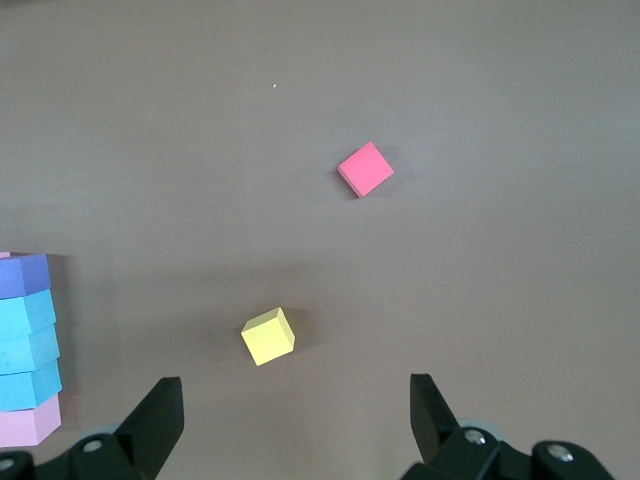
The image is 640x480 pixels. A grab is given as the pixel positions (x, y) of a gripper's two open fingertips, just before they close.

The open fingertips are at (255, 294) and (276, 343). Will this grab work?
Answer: No

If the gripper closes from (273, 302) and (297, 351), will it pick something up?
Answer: Yes

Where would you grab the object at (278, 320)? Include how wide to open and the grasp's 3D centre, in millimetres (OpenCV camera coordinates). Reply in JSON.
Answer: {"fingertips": [[258, 310], [280, 358]], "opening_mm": 88, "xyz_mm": [-86, 151, 630]}

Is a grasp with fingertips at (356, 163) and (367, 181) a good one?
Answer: No

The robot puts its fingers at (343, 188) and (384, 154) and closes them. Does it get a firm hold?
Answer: Yes

